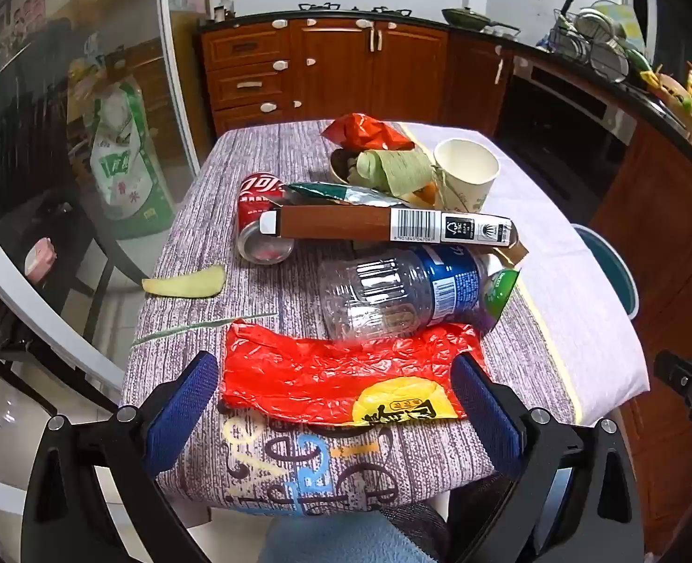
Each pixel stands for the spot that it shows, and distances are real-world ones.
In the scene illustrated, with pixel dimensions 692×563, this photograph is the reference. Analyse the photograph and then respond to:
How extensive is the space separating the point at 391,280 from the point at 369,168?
0.432 ft

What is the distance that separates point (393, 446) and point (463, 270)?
0.453 ft

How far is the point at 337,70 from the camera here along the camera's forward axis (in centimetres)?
114.6

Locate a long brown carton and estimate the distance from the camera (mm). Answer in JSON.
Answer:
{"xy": [388, 224], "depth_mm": 192}

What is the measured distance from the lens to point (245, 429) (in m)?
0.179

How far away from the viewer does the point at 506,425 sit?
66 millimetres

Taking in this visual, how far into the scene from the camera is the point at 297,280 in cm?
26.6

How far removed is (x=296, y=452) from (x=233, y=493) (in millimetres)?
57

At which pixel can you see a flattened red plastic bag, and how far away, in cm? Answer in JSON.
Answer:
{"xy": [342, 379], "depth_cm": 19.5}

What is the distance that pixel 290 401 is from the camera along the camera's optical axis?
0.164 metres

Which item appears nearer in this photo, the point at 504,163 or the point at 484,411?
the point at 484,411

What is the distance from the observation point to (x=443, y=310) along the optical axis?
8.01 inches

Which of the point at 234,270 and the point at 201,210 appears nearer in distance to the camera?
the point at 234,270

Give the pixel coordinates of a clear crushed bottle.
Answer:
[402,290]

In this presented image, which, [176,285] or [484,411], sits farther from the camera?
[176,285]

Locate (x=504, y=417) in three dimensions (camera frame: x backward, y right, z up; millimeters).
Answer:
(-69, 47, -40)

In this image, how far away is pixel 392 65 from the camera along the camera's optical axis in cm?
115.7

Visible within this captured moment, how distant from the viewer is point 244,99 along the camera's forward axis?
3.831ft

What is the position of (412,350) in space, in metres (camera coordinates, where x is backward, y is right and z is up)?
(-0.215, 0.052, -0.054)

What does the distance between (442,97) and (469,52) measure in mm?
385

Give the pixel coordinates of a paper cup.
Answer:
[465,174]

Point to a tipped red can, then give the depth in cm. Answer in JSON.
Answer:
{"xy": [250, 206], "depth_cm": 25.4}
